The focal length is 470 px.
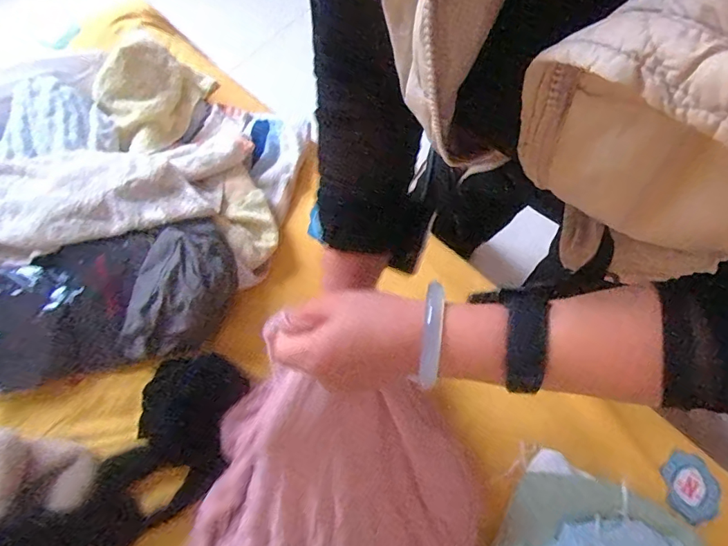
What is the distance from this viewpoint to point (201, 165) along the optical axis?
662mm

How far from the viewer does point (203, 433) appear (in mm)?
626

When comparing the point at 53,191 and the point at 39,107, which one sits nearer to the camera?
the point at 53,191

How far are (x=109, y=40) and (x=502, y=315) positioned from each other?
804mm

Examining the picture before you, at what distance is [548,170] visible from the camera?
23.3 centimetres

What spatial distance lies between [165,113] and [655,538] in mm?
841

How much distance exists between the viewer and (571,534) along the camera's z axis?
0.52 metres

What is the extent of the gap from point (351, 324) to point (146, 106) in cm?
54.6

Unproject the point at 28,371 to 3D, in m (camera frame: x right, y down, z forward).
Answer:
(-0.415, 0.123, 0.625)

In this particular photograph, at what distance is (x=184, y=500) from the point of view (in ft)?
1.94

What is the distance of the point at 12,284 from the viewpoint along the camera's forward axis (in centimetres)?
62.2

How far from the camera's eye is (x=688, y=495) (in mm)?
560

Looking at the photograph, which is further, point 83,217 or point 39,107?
point 39,107

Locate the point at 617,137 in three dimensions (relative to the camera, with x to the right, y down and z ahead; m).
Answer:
(0.099, -0.053, 0.175)

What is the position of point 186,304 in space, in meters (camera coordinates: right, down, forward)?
(-0.214, 0.039, 0.593)

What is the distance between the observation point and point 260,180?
695mm

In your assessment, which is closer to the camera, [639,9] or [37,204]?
[639,9]

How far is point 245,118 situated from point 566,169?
0.61 m

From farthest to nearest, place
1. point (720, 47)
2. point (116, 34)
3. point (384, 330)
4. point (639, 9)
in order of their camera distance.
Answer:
point (116, 34) > point (384, 330) > point (639, 9) > point (720, 47)

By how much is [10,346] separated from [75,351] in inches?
3.16

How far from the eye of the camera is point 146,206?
2.019 ft

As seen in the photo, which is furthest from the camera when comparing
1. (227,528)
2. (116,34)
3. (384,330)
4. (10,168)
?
(116,34)

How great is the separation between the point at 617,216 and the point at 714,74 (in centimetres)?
12.2
